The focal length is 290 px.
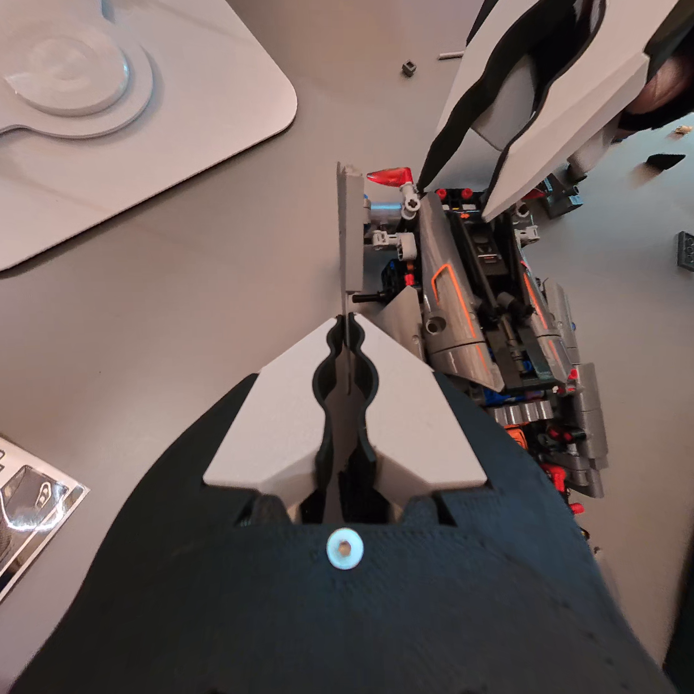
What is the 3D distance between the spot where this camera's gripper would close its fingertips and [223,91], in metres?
0.176

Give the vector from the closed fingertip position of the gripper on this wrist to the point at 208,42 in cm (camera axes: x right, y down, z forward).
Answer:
(-9.2, -18.6, 4.2)

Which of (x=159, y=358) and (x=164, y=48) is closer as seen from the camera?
(x=159, y=358)

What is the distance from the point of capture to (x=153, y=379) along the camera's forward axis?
0.157 meters

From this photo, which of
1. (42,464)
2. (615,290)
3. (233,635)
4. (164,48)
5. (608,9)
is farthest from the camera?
(615,290)

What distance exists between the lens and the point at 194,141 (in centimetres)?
18.1

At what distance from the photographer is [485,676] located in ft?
0.122

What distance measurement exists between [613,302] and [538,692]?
0.885ft

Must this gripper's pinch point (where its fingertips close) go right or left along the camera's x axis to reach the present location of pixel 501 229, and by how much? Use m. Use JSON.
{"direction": "right", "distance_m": 0.077}

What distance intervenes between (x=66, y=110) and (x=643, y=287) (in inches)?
15.92

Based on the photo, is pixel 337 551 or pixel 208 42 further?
pixel 208 42

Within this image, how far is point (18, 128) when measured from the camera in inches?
6.41

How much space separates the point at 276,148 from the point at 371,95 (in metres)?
0.086

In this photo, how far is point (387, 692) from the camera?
36mm

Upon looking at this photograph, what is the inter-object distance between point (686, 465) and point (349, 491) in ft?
0.810

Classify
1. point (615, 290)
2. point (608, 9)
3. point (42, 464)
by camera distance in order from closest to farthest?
point (608, 9) → point (42, 464) → point (615, 290)

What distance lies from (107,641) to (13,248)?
203 mm

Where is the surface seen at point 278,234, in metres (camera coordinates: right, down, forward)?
(-0.043, -0.071, 0.184)

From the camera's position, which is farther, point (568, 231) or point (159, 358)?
point (568, 231)

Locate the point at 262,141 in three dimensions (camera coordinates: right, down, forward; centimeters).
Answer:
(-5.6, -13.6, 19.2)

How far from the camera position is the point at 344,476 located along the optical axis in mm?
167

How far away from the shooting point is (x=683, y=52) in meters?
0.120

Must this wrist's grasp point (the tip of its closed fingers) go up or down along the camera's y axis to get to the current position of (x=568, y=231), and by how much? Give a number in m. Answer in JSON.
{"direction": "up", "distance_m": 0.074}

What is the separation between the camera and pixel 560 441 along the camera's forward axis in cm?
15.0

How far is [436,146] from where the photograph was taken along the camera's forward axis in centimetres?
14.8

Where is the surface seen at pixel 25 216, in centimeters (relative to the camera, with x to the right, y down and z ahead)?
(-17.2, -7.0, 15.6)

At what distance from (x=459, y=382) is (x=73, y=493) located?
0.633ft
